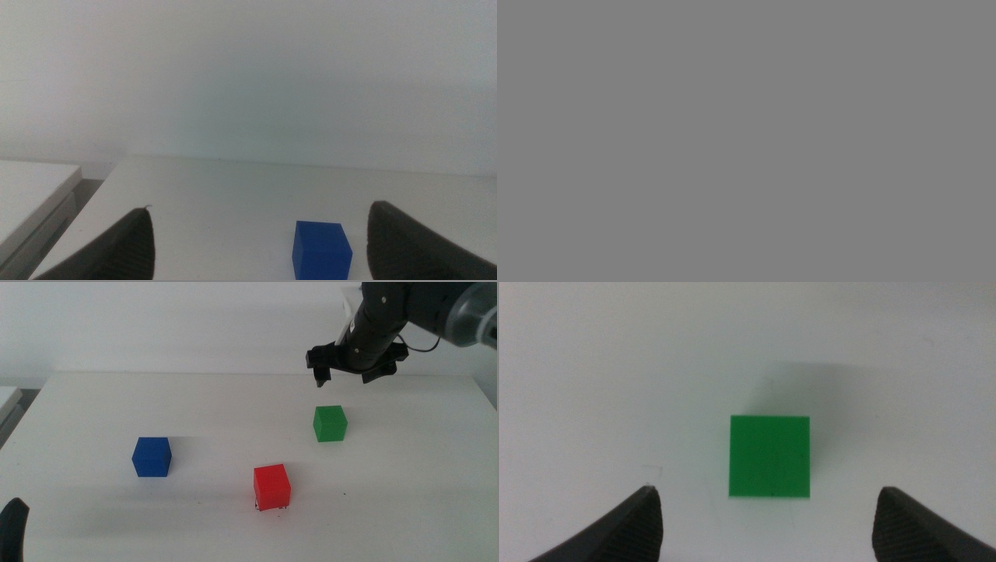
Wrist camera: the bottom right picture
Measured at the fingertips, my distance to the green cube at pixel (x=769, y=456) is 9.8 cm.
